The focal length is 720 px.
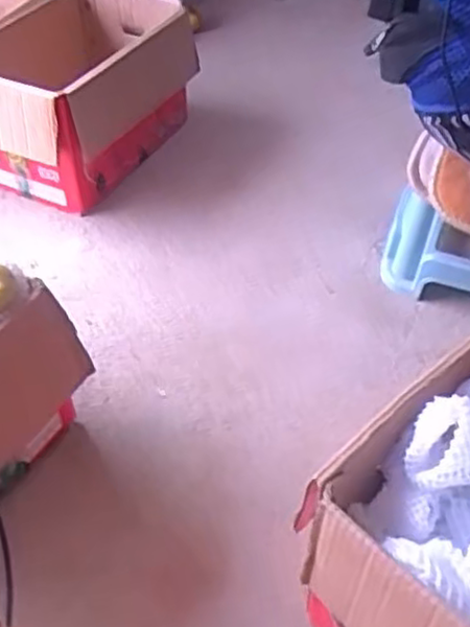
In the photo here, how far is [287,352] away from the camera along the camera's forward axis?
1044mm

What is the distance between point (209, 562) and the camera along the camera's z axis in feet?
2.780

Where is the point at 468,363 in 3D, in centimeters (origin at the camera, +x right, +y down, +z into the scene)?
(23.6, 5.0, 74.2)

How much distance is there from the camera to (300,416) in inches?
38.59

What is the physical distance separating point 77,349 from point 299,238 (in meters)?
0.545

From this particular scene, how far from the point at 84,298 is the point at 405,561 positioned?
672 millimetres

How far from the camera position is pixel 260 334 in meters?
1.056

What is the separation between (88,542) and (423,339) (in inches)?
21.92

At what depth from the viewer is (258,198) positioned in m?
1.361

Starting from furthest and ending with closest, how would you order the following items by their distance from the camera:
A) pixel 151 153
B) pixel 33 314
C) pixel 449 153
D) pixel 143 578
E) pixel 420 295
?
1. pixel 151 153
2. pixel 420 295
3. pixel 449 153
4. pixel 143 578
5. pixel 33 314

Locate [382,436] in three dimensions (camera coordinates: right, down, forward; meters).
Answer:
(0.138, 0.115, 0.689)

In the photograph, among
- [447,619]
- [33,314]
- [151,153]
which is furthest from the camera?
[151,153]

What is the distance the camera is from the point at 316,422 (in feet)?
3.187

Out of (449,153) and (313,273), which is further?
(313,273)

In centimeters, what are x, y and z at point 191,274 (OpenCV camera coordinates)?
(-7.1, -6.4, 116.3)

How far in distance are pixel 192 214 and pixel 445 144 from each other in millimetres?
517

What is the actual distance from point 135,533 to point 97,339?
0.986 ft

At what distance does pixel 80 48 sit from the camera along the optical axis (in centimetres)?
142.9

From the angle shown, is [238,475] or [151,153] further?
[151,153]

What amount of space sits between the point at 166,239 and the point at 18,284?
18.97 inches

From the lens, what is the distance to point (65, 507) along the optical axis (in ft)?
2.923

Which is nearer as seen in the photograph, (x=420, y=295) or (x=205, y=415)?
(x=205, y=415)

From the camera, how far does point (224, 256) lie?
1209mm
